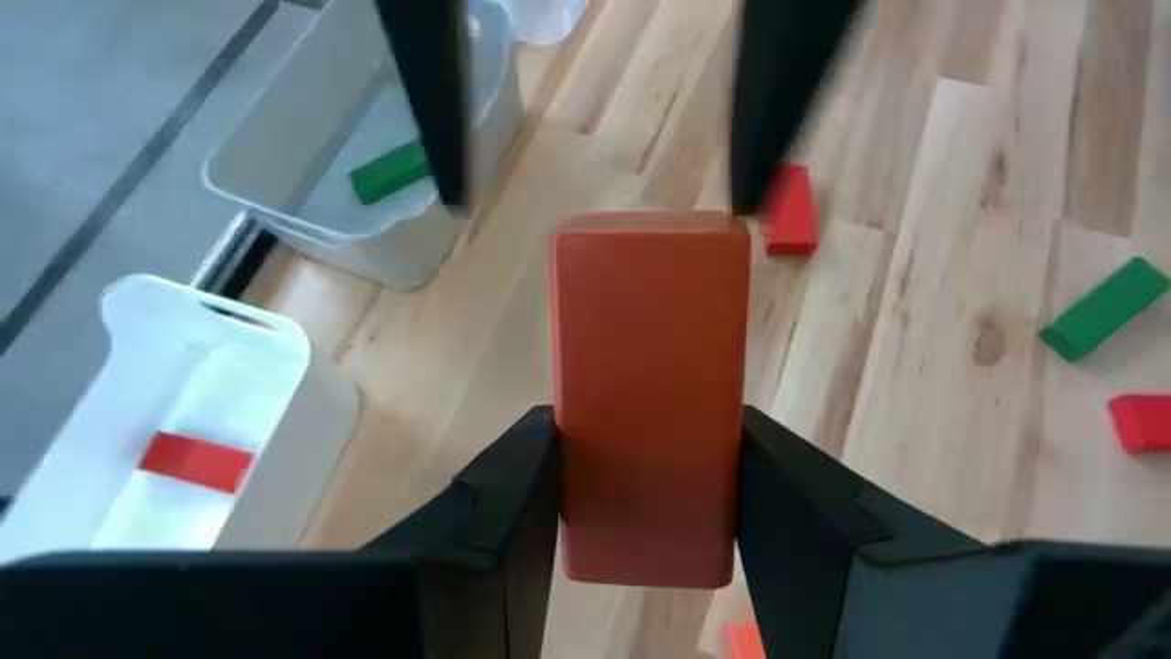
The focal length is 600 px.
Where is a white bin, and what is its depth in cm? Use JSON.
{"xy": [213, 376], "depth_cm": 38.8}
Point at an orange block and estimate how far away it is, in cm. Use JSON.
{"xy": [648, 266], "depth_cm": 8.4}
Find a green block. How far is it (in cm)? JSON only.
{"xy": [1137, 284], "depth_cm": 33.7}
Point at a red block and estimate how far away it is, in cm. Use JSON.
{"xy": [205, 464], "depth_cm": 35.5}
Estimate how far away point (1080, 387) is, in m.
0.33
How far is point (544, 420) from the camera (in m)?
0.10
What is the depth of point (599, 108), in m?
0.45
